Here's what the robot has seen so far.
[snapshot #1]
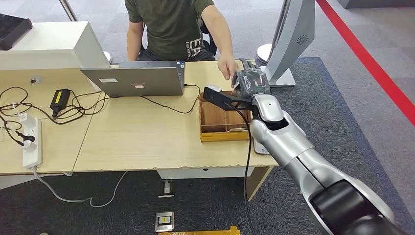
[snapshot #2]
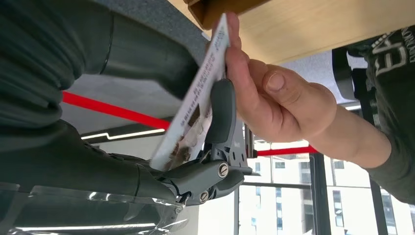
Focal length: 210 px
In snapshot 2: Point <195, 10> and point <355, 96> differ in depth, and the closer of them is point <195, 10>.
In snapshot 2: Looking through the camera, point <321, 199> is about 2954mm away.
